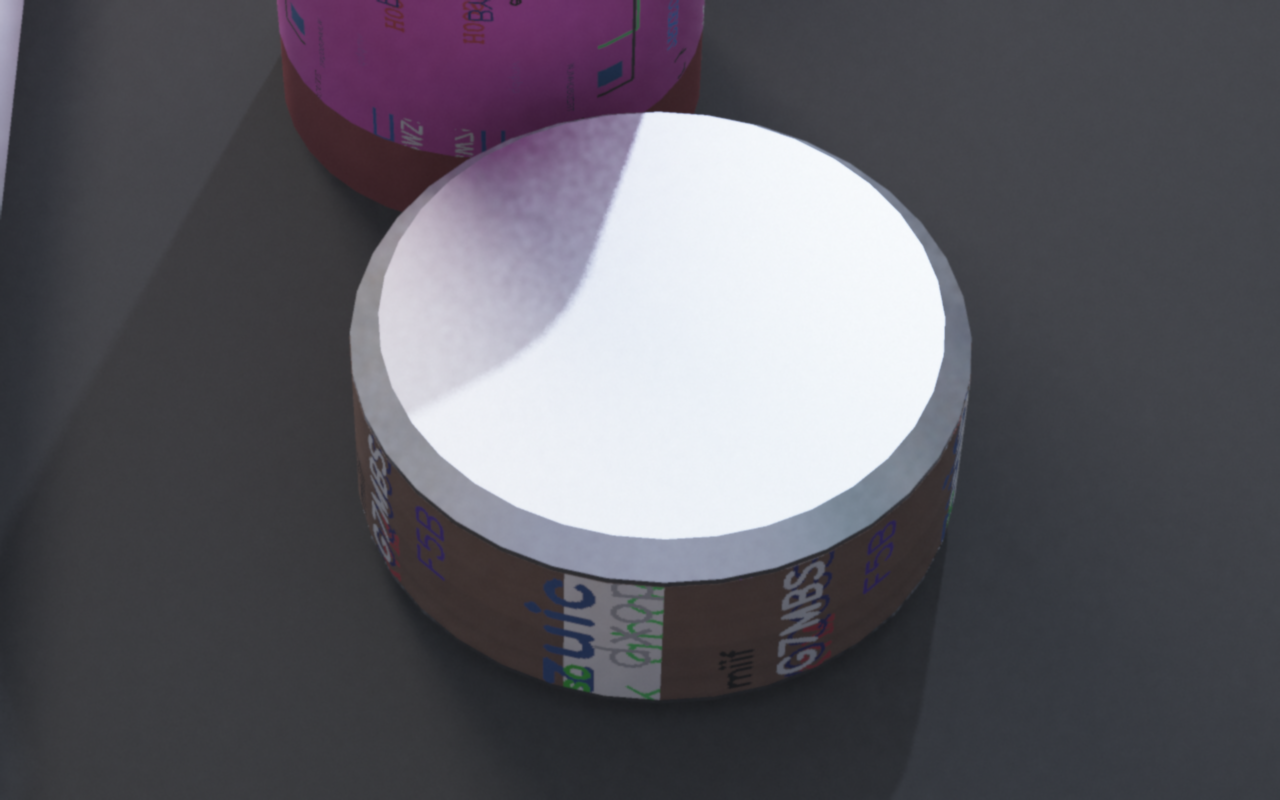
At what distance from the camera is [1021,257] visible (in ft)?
1.848

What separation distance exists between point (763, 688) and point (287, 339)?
0.095 metres

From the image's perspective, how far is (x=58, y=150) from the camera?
574 mm

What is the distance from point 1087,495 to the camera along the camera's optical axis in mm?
534

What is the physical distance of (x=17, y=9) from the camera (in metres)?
0.571

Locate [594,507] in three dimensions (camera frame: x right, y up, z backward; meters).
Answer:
(-0.006, -0.014, -0.486)

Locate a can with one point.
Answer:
[658, 405]

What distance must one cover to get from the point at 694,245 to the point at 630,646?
5.9cm

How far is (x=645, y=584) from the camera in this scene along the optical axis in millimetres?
484

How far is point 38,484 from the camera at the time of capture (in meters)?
0.531

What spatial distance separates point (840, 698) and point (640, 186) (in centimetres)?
7.7

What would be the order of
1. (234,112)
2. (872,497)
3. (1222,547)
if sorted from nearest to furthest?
(872,497), (1222,547), (234,112)

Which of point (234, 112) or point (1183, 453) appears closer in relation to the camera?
point (1183, 453)

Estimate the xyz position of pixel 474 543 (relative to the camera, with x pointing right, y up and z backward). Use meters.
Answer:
(-0.022, -0.019, -0.490)

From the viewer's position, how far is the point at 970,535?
529mm

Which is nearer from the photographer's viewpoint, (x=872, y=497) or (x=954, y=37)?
(x=872, y=497)

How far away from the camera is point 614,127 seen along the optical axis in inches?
20.88
